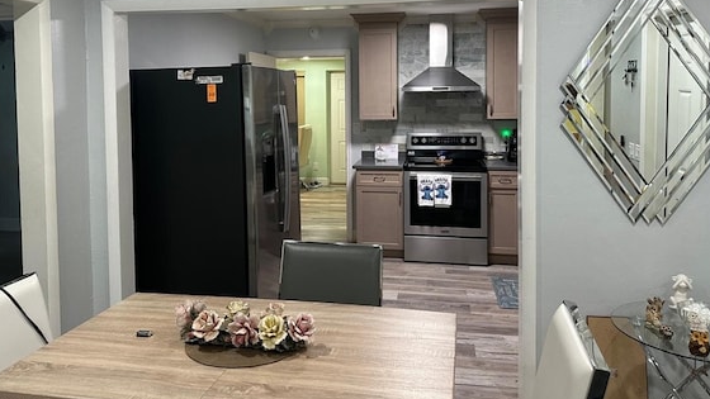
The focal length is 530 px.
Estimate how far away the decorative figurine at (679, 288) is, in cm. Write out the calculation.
Edges: (682, 273), (680, 308)
Actual size ≈ 15.4 cm
Size in pixels = √((682 - 680)² + (308 - 273)²) = 35 px
Distance from the camera = focal length × actual size / size in pixels = 530 × 15.4 / 35 = 233.2 cm
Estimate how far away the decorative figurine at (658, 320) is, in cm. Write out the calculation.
Edges: (655, 296), (668, 339)
Actual size ≈ 18.9 cm
Size in pixels = √((668 - 655)² + (339 - 296)²) = 45 px
Distance from the camera = focal length × actual size / size in pixels = 530 × 18.9 / 45 = 222.6 cm
